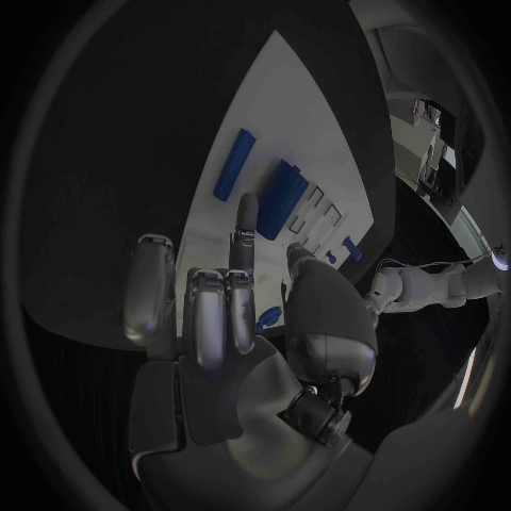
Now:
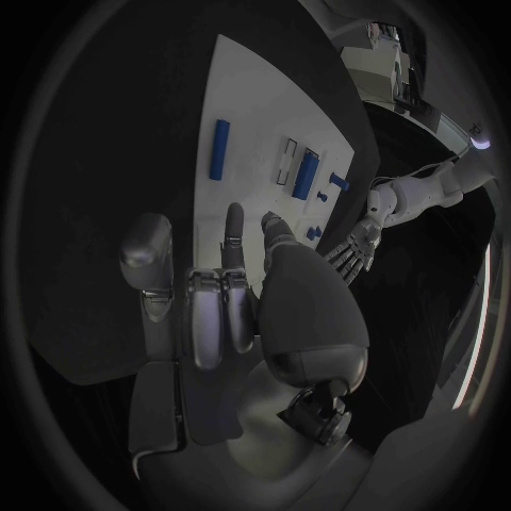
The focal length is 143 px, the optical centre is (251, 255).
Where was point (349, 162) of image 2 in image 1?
[366, 231]
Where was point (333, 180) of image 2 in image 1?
[346, 244]
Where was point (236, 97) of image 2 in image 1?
[273, 113]
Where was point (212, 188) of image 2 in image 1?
[213, 207]
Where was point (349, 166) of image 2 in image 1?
[364, 235]
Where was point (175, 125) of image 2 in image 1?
[189, 113]
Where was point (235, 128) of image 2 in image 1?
[261, 148]
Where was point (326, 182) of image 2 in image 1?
[339, 244]
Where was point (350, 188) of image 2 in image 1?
[360, 259]
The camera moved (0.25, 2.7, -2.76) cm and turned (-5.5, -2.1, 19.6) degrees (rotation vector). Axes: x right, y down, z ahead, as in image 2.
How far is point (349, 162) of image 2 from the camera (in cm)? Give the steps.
In image 1: (366, 231)
Lens distortion: too large to triangulate
Depth ~ 31.1 cm
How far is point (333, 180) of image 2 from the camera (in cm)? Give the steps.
In image 1: (346, 244)
Lens distortion: too large to triangulate
Depth ~ 27.3 cm
